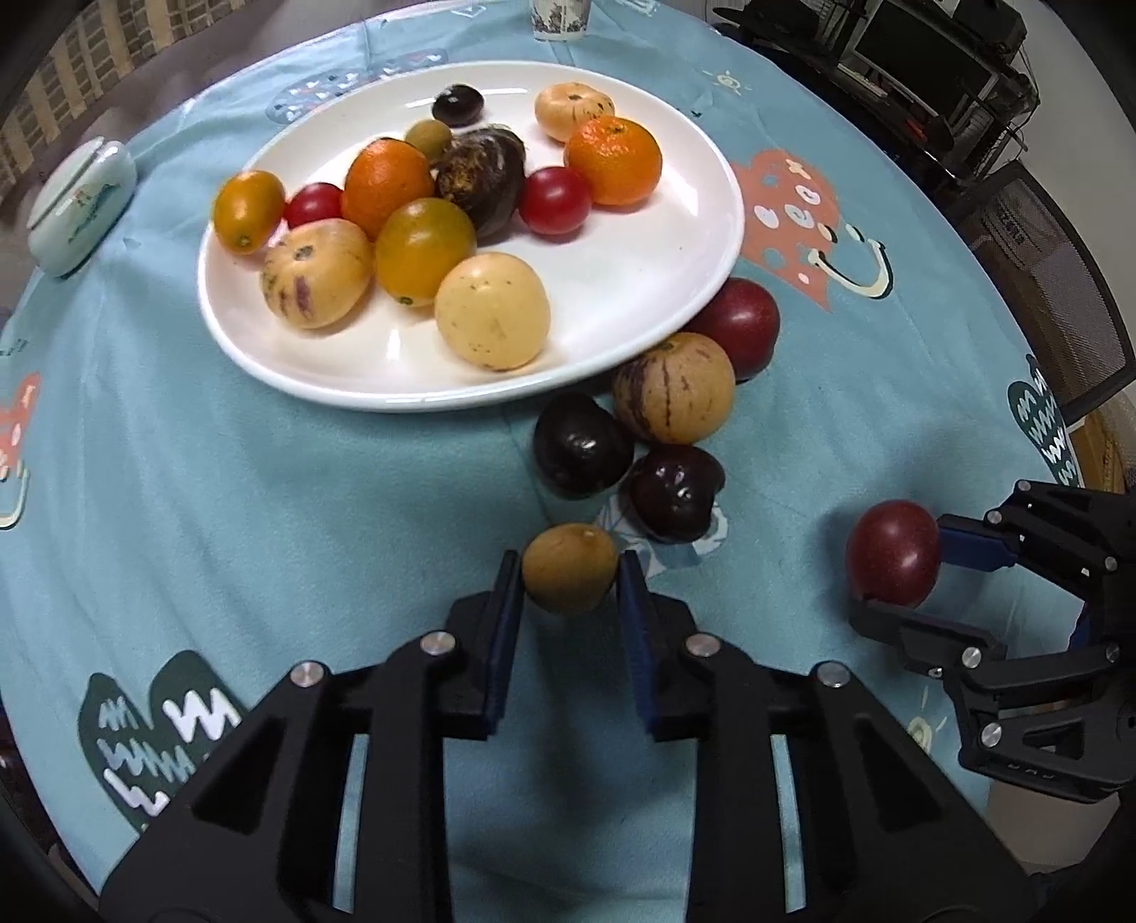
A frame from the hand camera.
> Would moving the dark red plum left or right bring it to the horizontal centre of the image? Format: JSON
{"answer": "left"}
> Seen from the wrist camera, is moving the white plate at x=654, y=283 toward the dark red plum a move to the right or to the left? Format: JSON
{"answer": "right"}
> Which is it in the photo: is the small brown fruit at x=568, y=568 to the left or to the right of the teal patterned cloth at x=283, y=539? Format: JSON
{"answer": "right"}
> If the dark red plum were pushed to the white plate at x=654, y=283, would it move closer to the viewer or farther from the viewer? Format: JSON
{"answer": "farther"}
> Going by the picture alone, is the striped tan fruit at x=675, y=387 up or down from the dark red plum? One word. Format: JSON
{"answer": "up"}
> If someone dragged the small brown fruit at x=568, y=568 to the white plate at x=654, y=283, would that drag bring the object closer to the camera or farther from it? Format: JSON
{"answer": "farther"}
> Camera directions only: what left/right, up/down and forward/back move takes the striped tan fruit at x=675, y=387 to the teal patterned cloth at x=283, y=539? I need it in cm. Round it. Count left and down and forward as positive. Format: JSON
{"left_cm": 13, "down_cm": 5, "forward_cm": 0}
